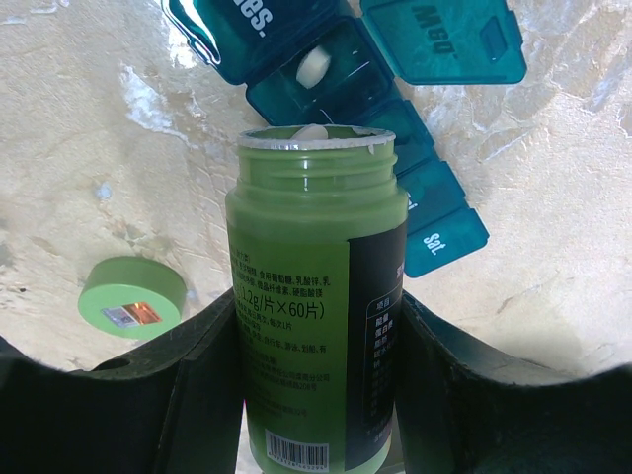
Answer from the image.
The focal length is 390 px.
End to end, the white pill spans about 11 millimetres.
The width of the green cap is 47 millimetres.
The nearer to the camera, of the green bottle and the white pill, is the green bottle.
